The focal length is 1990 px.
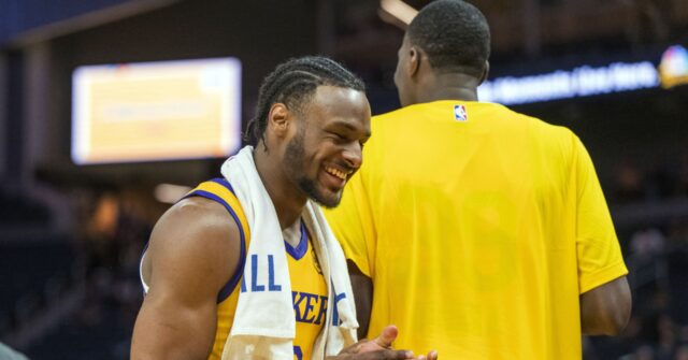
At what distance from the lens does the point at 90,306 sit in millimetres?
30500

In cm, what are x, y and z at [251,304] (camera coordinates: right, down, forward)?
(-22, 30, 477)

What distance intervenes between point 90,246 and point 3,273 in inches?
176

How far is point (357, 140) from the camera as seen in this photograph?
5.14 meters

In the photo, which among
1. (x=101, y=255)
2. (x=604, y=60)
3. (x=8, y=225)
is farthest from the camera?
(x=8, y=225)

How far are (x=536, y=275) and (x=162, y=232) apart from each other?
1459mm

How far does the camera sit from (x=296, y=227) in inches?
215

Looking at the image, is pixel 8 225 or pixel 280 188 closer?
pixel 280 188

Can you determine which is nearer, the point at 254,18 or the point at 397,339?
the point at 397,339

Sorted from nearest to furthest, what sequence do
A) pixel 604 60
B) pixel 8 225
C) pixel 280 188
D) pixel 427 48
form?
pixel 280 188 < pixel 427 48 < pixel 604 60 < pixel 8 225

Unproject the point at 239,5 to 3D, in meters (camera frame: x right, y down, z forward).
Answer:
(-2.02, -3.36, 38.34)

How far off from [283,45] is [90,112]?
398cm

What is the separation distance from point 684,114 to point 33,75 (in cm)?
1300

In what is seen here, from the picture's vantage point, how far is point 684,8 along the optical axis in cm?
2477

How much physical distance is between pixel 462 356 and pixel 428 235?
14.4 inches

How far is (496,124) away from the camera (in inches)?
237

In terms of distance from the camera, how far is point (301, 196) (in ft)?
17.4

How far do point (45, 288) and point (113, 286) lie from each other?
4.40 meters

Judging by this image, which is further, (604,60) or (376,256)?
(604,60)

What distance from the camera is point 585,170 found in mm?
6059

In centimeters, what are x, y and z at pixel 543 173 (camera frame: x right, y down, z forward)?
(59, -2, 593)

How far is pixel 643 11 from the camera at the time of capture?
85.4 ft

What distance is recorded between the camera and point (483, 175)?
586 cm
